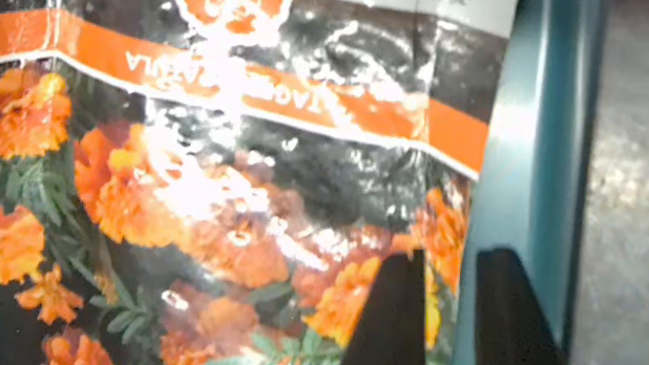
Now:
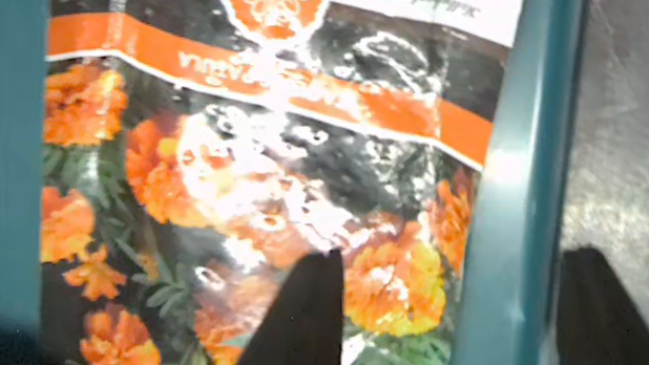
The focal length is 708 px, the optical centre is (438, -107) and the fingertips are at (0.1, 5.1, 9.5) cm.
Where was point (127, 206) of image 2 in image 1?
[79, 223]
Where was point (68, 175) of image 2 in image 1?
[12, 190]
